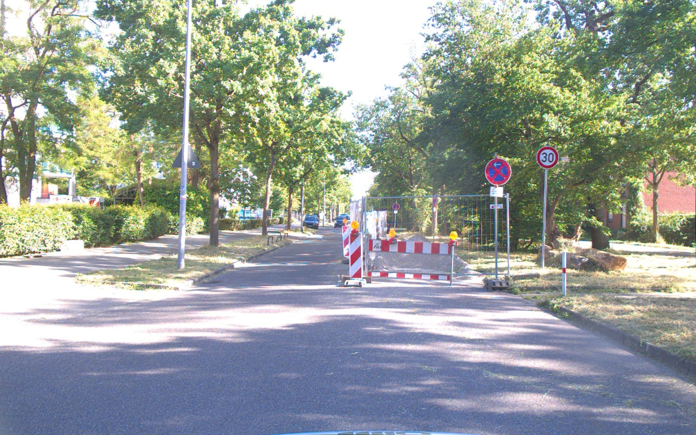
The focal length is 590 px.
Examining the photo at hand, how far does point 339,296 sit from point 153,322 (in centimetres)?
396

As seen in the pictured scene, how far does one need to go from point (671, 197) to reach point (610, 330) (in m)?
39.7

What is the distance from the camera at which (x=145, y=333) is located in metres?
8.13

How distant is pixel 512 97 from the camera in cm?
2053

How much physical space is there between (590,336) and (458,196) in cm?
2049

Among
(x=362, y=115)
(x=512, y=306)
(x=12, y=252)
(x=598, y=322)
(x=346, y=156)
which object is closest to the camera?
(x=598, y=322)

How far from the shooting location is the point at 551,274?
14.2 metres

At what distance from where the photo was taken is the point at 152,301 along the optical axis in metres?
11.5

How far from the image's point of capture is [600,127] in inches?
863

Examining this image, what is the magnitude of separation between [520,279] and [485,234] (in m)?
15.9

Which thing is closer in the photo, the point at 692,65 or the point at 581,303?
the point at 581,303

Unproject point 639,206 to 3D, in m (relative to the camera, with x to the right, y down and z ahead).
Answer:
(20.68, -0.52, 42.37)

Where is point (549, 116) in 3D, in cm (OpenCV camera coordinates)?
(656, -312, 1959)

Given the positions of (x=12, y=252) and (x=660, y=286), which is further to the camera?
(x=12, y=252)

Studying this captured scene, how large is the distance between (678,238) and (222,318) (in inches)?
1435

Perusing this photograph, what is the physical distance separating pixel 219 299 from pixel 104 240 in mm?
14720

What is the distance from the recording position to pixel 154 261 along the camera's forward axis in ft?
59.2

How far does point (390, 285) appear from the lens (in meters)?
13.5

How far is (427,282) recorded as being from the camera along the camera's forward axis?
14.3m

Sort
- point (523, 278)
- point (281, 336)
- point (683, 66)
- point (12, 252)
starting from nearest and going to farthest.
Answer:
point (281, 336) < point (523, 278) < point (683, 66) < point (12, 252)

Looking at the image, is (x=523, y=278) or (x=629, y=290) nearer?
(x=629, y=290)

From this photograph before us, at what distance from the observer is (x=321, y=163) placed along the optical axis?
54.9m

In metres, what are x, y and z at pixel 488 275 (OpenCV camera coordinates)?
(3.58, 1.56, 15.58)
